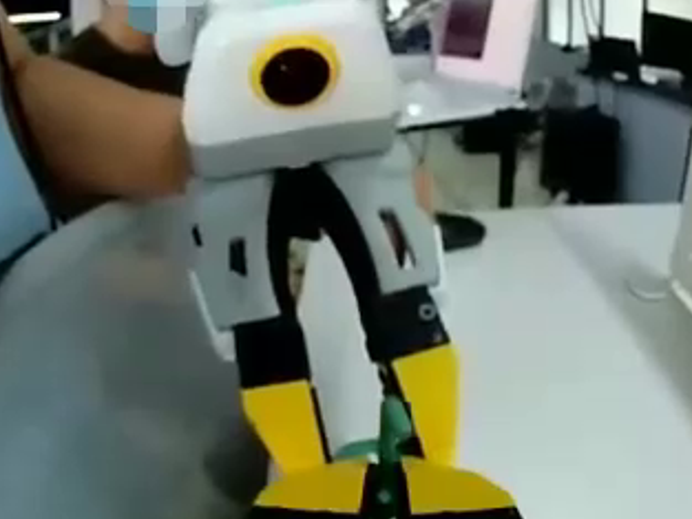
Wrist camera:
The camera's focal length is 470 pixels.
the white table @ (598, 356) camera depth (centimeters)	34.2
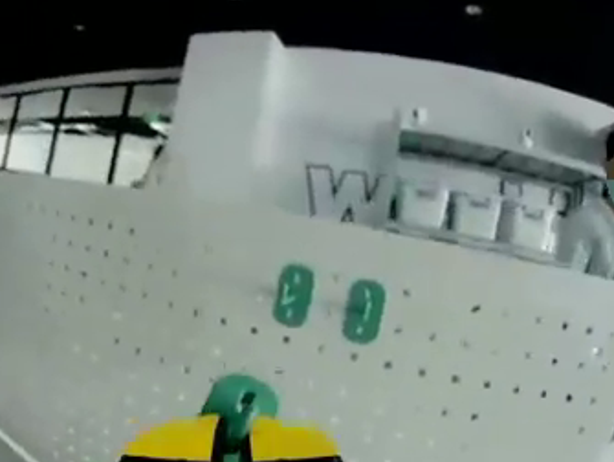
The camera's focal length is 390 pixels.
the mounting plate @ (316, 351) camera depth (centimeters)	27.3
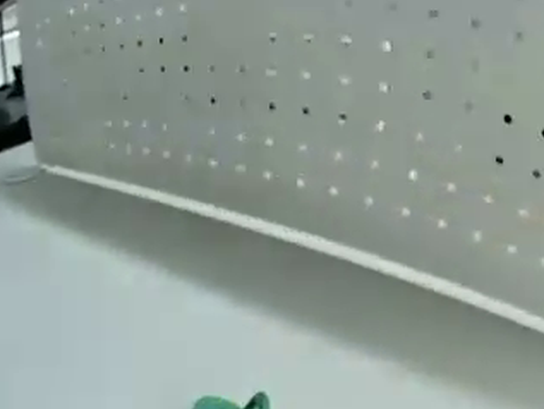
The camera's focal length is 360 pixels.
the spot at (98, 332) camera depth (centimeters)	17.7
